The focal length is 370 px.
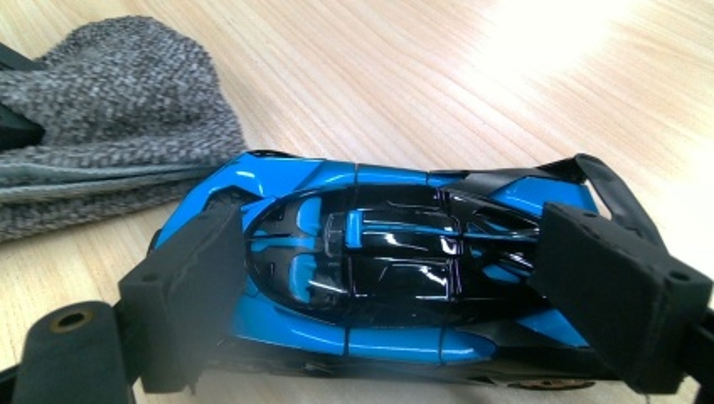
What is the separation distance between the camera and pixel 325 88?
0.181 metres

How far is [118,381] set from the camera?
0.044 meters

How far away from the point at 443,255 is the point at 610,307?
0.039 m

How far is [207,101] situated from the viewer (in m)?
0.135

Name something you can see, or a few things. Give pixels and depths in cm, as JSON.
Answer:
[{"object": "blue toy car", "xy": [379, 251], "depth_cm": 9.7}]

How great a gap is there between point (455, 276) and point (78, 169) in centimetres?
11.7

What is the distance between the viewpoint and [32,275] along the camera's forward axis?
0.398 ft

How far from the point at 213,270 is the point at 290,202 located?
46 mm

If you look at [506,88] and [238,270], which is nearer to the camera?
[238,270]

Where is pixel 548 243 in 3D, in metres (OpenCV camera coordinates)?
(0.044, 0.010, 0.083)

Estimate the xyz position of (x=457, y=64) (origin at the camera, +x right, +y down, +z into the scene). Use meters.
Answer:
(0.055, -0.074, 0.198)

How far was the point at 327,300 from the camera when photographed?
0.097 m

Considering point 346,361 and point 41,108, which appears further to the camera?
point 41,108

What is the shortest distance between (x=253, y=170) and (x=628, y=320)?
0.104m

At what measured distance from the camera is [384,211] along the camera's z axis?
0.342 feet

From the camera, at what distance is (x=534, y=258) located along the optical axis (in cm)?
9.6

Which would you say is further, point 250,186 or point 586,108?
point 586,108

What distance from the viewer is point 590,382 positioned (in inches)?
3.47
